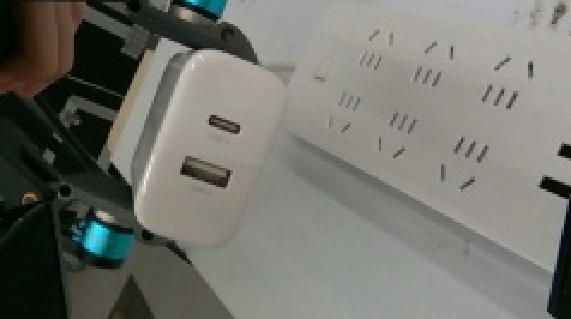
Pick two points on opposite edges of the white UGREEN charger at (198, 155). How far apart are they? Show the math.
True span ≈ 4.8 cm
Edge pixels: (167, 235), (238, 57)
Span in pixels = √((238 − 167)² + (235 − 57)²) = 192 px
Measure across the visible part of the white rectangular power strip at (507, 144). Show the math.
True span ≈ 9.1 cm
Edge pixels: (492, 241), (525, 32)
Span in pixels = √((525 − 492)² + (241 − 32)²) = 212 px
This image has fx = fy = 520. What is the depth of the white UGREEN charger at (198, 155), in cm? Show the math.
Distance = focal length × true span / span in pixels = 520 × 4.8 / 192 = 13.0 cm
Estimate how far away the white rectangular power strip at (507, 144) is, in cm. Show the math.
Distance = focal length × true span / span in pixels = 520 × 9.1 / 212 = 22.3 cm
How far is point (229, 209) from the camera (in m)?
0.134
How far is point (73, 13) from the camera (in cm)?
21.0
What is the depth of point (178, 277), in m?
1.768
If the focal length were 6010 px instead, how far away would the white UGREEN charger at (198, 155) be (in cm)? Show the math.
Distance = focal length × true span / span in pixels = 6010 × 4.8 / 192 = 150.2 cm
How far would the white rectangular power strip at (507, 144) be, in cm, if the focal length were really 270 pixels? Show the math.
Distance = focal length × true span / span in pixels = 270 × 9.1 / 212 = 11.6 cm
